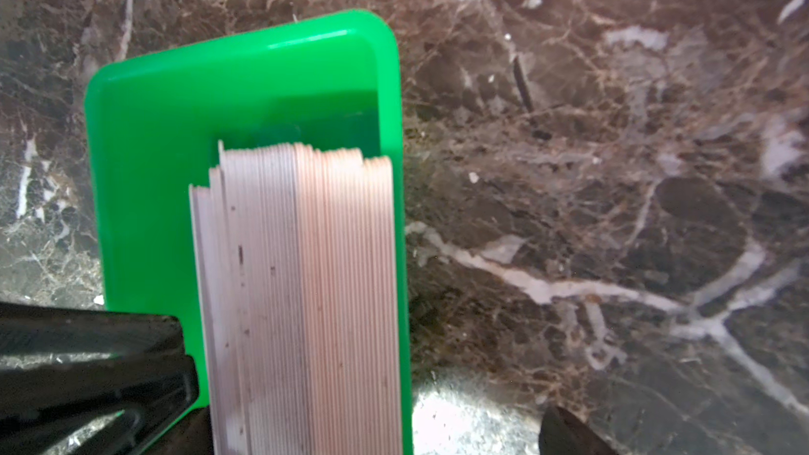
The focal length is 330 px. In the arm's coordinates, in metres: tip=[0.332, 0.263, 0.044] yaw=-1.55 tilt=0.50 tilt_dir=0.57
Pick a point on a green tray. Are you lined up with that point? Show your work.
Green tray: at (159, 89)
Where the gripper would land: (373, 426)
Error right in the picture ~ -0.063 m
Error up in the picture ~ 0.091 m
Picture right, in the arm's axes = (cos(yaw), sin(yaw)) = (cos(-1.55), sin(-1.55)) = (0.021, -1.000)
Picture up, in the arm's axes = (-sin(yaw), cos(yaw)) = (1.000, 0.021)
Move = error right * picture right + error up * picture up = -0.063 * (0.021, -1.000) + 0.091 * (1.000, 0.021) = (0.090, 0.065) m
Goal = tip + move = (0.332, 0.263) + (0.090, 0.065) = (0.422, 0.328) m
Distance to move = sqrt(0.090**2 + 0.065**2) = 0.111 m
Lined up (within 0.02 m)? 0.111 >= 0.02, so no
